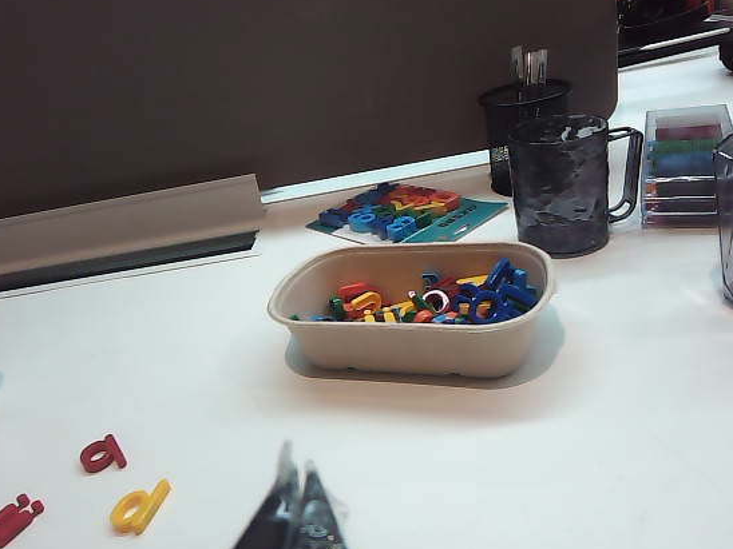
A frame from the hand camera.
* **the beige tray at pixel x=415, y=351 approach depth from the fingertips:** 0.218 m.
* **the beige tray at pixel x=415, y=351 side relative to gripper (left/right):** Right.
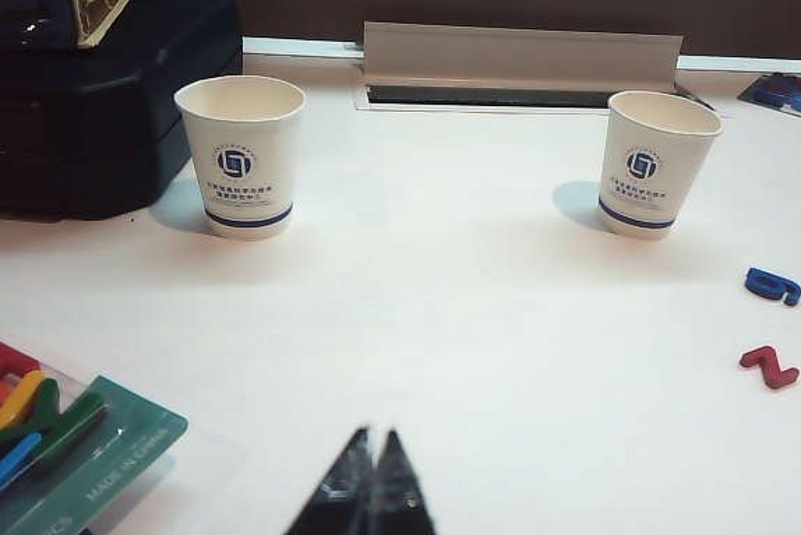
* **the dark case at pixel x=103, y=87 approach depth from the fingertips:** 0.289 m.
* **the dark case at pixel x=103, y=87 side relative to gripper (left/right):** Left.
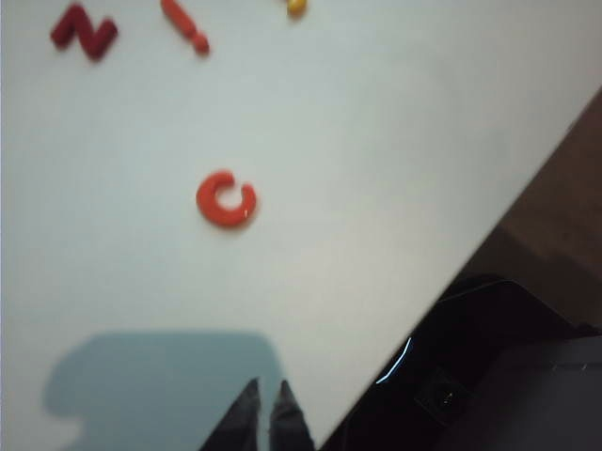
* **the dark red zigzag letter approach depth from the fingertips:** 0.141 m.
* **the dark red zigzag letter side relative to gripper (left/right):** Left.
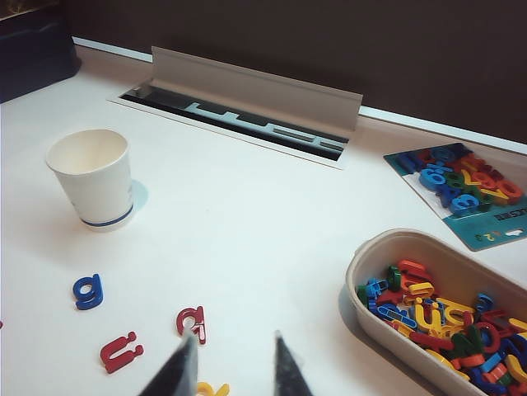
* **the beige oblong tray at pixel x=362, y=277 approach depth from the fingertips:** 0.181 m.
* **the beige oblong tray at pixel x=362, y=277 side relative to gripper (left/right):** Right.
